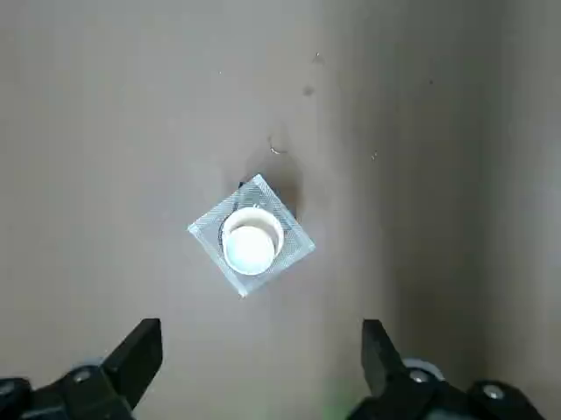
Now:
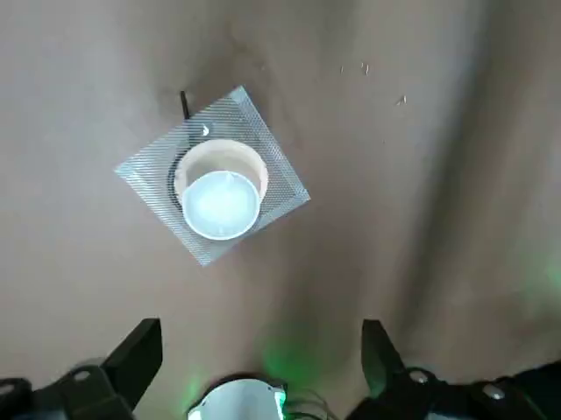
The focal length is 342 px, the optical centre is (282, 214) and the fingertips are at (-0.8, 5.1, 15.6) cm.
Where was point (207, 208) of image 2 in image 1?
[240, 252]
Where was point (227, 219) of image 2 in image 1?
[253, 260]
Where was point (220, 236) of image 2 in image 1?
[249, 272]
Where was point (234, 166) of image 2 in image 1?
[258, 225]
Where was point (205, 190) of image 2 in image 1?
[238, 239]
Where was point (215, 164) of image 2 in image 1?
[246, 223]
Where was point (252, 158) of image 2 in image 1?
[271, 220]
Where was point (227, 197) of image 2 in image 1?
[252, 244]
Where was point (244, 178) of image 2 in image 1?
[264, 232]
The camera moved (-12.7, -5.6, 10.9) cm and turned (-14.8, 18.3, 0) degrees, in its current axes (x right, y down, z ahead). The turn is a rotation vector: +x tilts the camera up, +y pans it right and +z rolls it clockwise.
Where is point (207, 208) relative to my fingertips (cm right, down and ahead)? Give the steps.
In image 1: (240, 252)
Lens distortion: small
Without the rotation = (240, 252) rotated by (14.8, -18.3, 0) degrees = (119, 162)
Disparity in x = 119 - 207 = -88 px
Pixels from centre = 119 - 282 = -163 px
Depth = (focal length * move right - pixels from centre * move ahead) / disparity = (342 * (-12.7) - (-163) * 10.9) / (-88) = (-4343.4 - (-1776.7)) / (-88) = -2566.7 / (-88) = 29.2 cm
Right of the camera = (x - centre x) * depth / focal length = (207 - 282) * 29.2 / 342 = -6.4 cm
Down from the camera = (y - centre y) * depth / focal length = (208 - 214) * 29.2 / 342 = -0.5 cm
From the fingertips = (right, down, depth) - fingertips = (-6.4, -0.5, 29.2) - (-0.8, 5.1, 15.6) = (-5.6, -5.6, 13.6) cm
Between the fingers? no
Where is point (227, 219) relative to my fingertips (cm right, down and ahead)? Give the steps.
In image 1: (253, 260)
Lens distortion: small
Without the rotation = (253, 260) rotated by (14.8, -18.3, 0) degrees = (135, 170)
Disparity in x = 135 - 227 = -92 px
Pixels from centre = 135 - 282 = -147 px
Depth = (focal length * move right - pixels from centre * move ahead) / disparity = (342 * (-12.7) - (-147) * 10.9) / (-92) = (-4343.4 - (-1602.3)) / (-92) = -2741.1 / (-92) = 29.8 cm
Right of the camera = (x - centre x) * depth / focal length = (227 - 282) * 29.8 / 342 = -4.8 cm
Down from the camera = (y - centre y) * depth / focal length = (219 - 214) * 29.8 / 342 = 0.4 cm
From the fingertips = (right, down, depth) - fingertips = (-4.8, 0.4, 29.8) - (-0.8, 5.1, 15.6) = (-4.0, -4.7, 14.2) cm
Between the fingers? no
